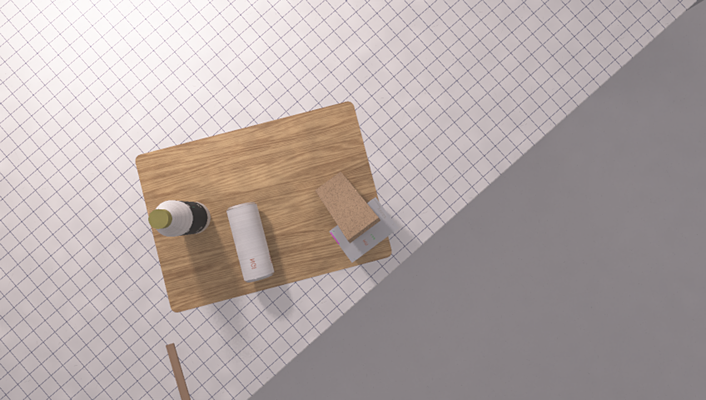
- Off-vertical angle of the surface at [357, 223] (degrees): 40
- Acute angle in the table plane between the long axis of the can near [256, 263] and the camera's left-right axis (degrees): 75
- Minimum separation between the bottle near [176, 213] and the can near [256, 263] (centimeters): 4.0
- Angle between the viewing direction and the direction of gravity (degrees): 2
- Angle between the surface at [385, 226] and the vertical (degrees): 90
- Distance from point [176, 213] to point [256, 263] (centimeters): 15.1
